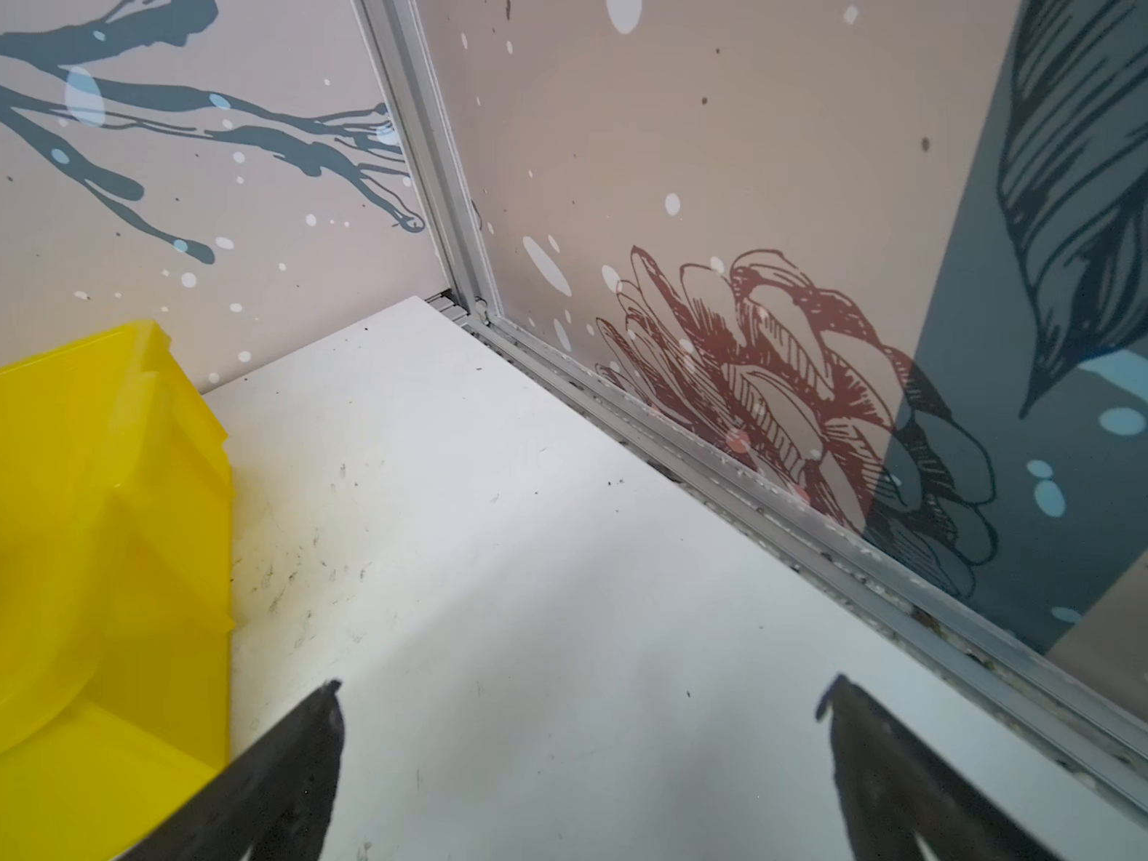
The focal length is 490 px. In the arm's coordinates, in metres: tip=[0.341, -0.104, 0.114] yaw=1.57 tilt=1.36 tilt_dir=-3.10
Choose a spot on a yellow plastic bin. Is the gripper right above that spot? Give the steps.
Yellow plastic bin: at (63, 470)
Where the gripper would land: (638, 856)
Offset right in the picture ≈ -0.328 m
Offset up in the picture ≈ 0.176 m
Picture right, in the arm's axes = (cos(yaw), sin(yaw)) = (cos(1.57), sin(1.57)) = (0.001, 1.000)
Picture up, in the arm's axes = (-sin(yaw), cos(yaw)) = (-1.000, 0.001)
Move = offset right * picture right + offset up * picture up = -0.328 * (0.001, 1.000) + 0.176 * (-1.000, 0.001) = (-0.176, -0.328) m
New position = tip + move = (0.341, -0.104) + (-0.176, -0.328) = (0.165, -0.432) m
Distance to move = sqrt((-0.176)^2 + (-0.328)^2) = 0.372 m
Lined up (within 0.02 m)? 0.372 >= 0.02, so no
